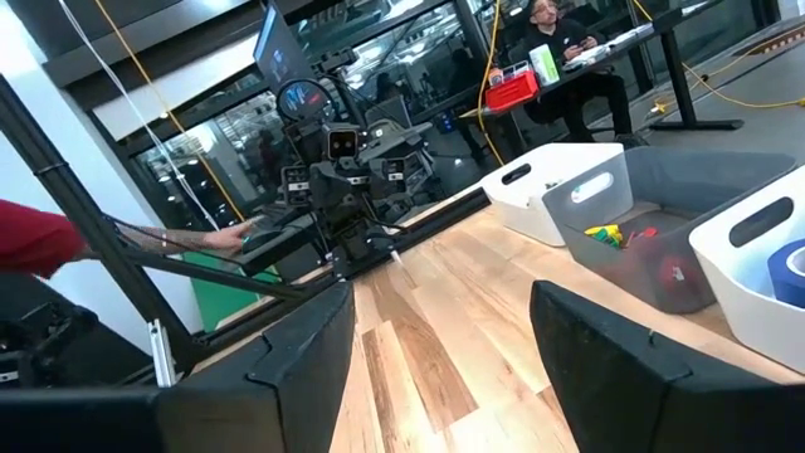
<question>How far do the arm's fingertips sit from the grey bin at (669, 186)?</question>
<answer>around 17.6 inches</answer>
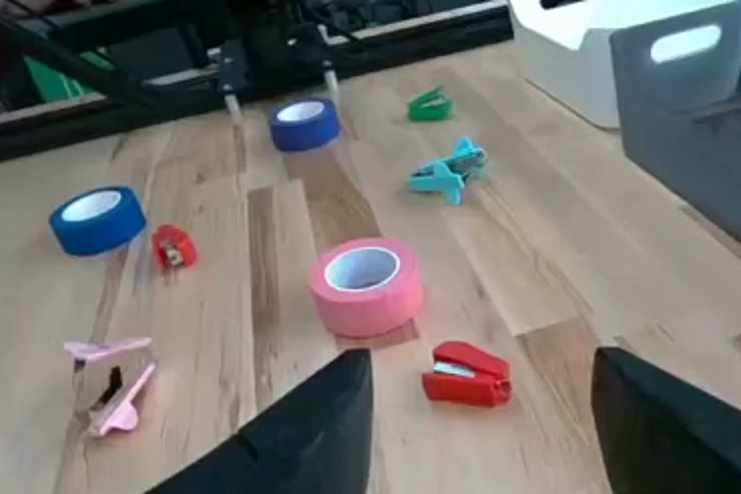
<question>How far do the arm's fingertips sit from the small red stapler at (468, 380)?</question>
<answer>around 7.2 inches</answer>
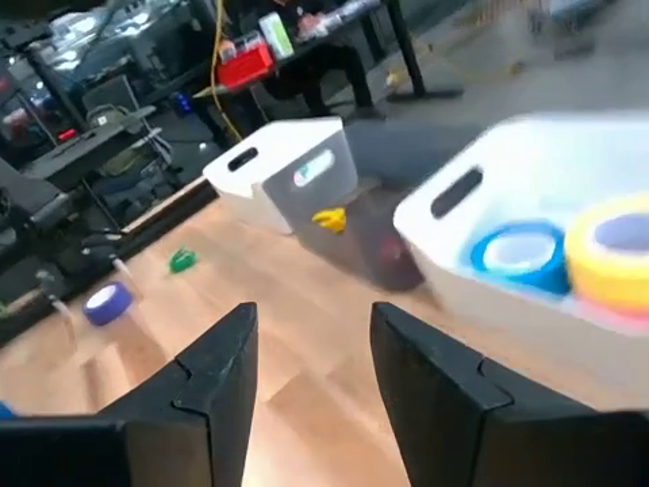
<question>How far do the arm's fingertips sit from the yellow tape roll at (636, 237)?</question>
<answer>around 8.0 inches</answer>
